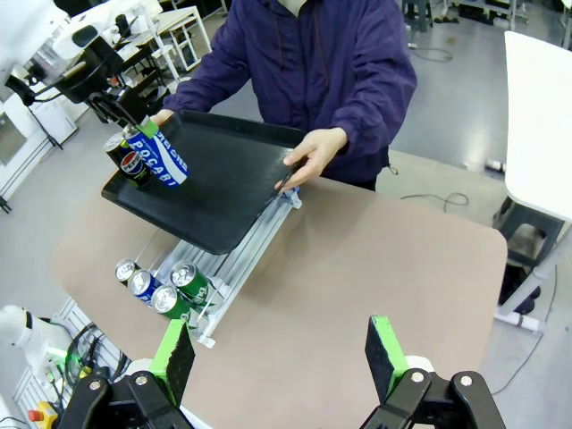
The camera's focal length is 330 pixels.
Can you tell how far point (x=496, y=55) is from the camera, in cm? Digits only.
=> 211.6
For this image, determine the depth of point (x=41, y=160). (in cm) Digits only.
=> 337.3
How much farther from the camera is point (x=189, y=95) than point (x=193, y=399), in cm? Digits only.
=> 12.6
